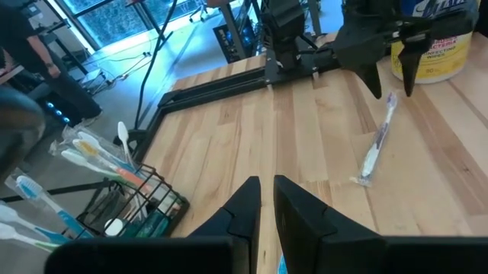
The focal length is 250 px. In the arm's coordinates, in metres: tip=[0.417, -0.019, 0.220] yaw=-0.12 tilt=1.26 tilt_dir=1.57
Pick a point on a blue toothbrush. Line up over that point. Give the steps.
Blue toothbrush: at (33, 190)
Where the gripper would land: below the image
Gap right in the image ≈ -0.302 m
Gap up in the image ≈ 0.115 m
Image right, in the arm's axes = (cos(yaw), sin(yaw)) = (cos(-0.12), sin(-0.12)) = (0.993, -0.120)
Image up, in the arm's axes = (-sin(yaw), cos(yaw)) = (0.120, 0.993)
Move = gap right × image right + gap up × image up = -0.302 × (0.993, -0.120) + 0.115 × (0.120, 0.993) = (-0.286, 0.150) m
Goal = tip + move = (0.417, -0.019) + (-0.286, 0.150) = (0.131, 0.131) m
Distance to move = √((-0.286)² + 0.150²) = 0.323 m
Lined up before moving (within 0.02 m)? 0.323 ≥ 0.02, so no
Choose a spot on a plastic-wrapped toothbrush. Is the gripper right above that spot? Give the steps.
Plastic-wrapped toothbrush: at (363, 180)
Where the gripper would land: below the image
Gap right in the image ≈ 0.081 m
Gap up in the image ≈ 0.156 m
Image right, in the arm's axes = (cos(yaw), sin(yaw)) = (cos(-0.12), sin(-0.12)) = (0.993, -0.120)
Image up, in the arm's axes = (-sin(yaw), cos(yaw)) = (0.120, 0.993)
Move = gap right × image right + gap up × image up = 0.081 × (0.993, -0.120) + 0.156 × (0.120, 0.993) = (0.099, 0.145) m
Goal = tip + move = (0.417, -0.019) + (0.099, 0.145) = (0.516, 0.126) m
Distance to move = √(0.099² + 0.145²) = 0.176 m
Lined up (within 0.02 m)? 0.176 ≥ 0.02, so no
